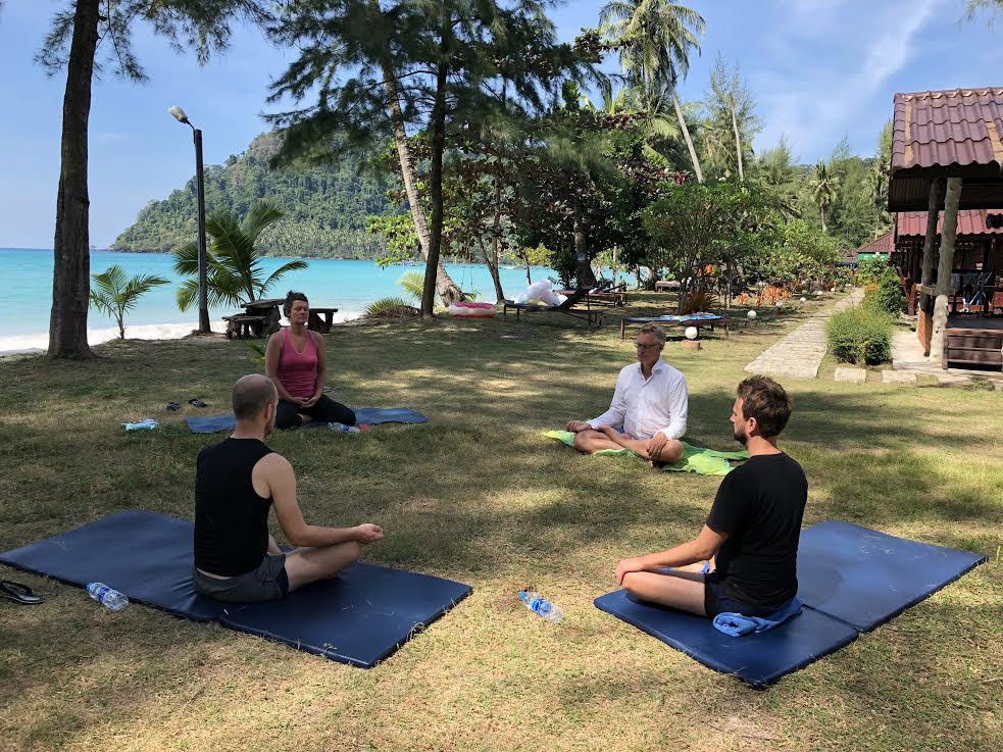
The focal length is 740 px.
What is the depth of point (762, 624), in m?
2.922
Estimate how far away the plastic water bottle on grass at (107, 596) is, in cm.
317.6
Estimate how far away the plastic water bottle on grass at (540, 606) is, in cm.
313.7
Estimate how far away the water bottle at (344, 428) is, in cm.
619.9
